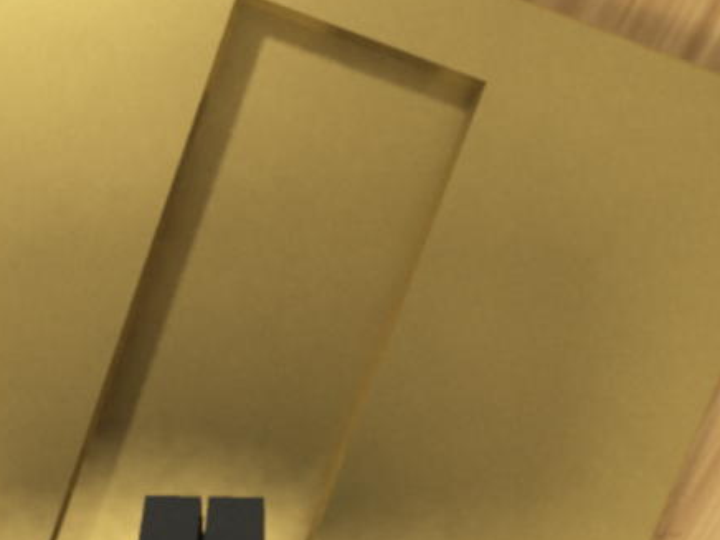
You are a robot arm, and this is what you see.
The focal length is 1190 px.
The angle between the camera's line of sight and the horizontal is 86 degrees.
